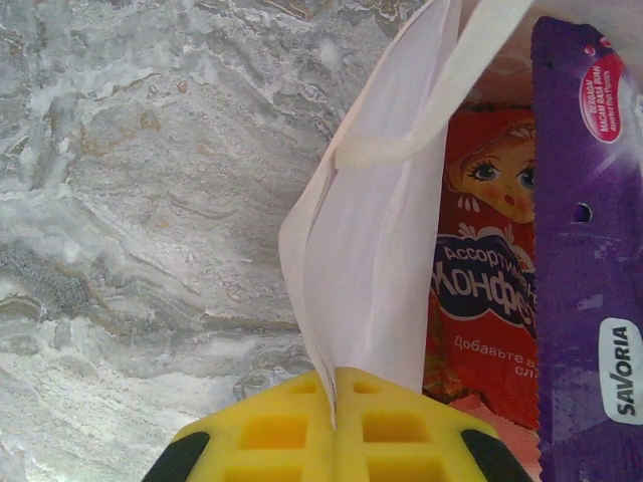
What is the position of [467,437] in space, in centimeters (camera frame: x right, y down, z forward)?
(2.2, 3.0, 6.0)

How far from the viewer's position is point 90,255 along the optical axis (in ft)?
0.930

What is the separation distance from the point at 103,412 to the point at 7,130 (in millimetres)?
214

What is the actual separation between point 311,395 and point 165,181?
0.823ft

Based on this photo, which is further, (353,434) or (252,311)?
(252,311)

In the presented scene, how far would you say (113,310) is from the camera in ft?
0.947

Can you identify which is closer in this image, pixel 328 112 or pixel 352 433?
pixel 352 433

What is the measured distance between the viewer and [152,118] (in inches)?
11.13

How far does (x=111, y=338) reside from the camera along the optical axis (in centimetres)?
29.0

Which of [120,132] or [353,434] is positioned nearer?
[353,434]

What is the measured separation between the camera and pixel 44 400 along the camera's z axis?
0.940 feet

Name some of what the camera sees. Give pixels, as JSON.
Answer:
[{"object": "red packet", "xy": [482, 302]}]

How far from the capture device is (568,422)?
0.094 m

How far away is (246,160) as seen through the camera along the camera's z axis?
0.294 m

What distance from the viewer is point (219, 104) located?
0.289 meters

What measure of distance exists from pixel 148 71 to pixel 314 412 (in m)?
0.288

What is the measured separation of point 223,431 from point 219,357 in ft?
0.836

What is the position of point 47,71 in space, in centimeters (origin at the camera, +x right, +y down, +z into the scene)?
(-19.4, -11.8, 27.1)
